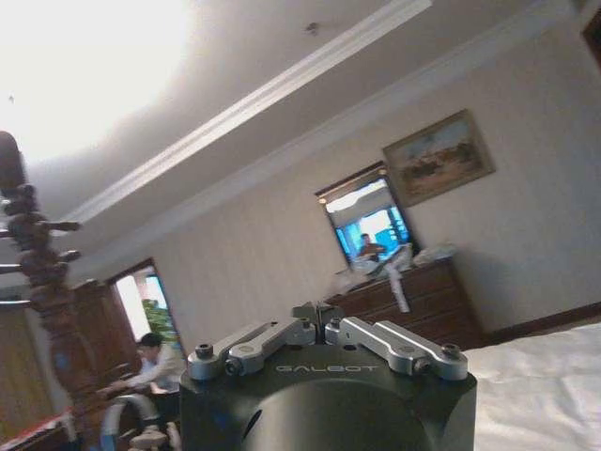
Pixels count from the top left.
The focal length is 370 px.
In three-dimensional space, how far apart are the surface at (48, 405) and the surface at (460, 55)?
237.9 inches
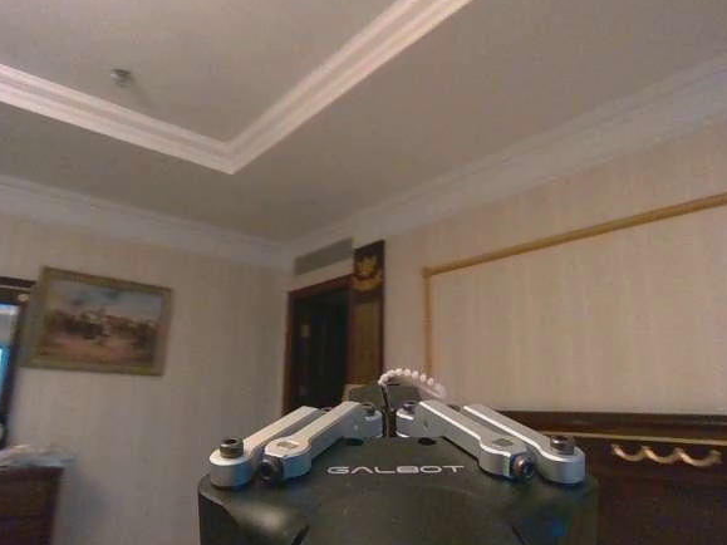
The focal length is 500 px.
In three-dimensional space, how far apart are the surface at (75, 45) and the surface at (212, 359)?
89.3 inches
